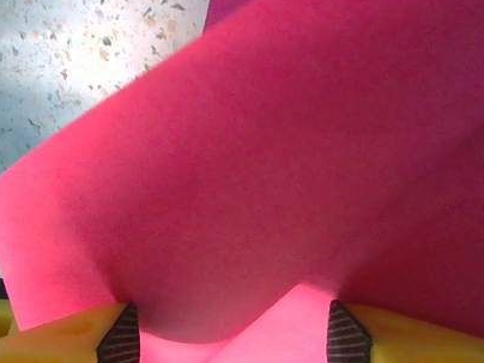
What distance separates the creased magenta-pink paper sheet near (383, 135) from the camera?
A) 0.071 m
B) 0.018 m
C) 0.036 m
=> A
Exercise: find the lateral displacement from the fingertips to the creased magenta-pink paper sheet near (383, 135).
A) left: 0.023 m
B) right: 0.023 m
=> B
Am I supposed to move up or down in my camera frame to point at the creased magenta-pink paper sheet near (383, 135)?
A) down
B) up
=> B
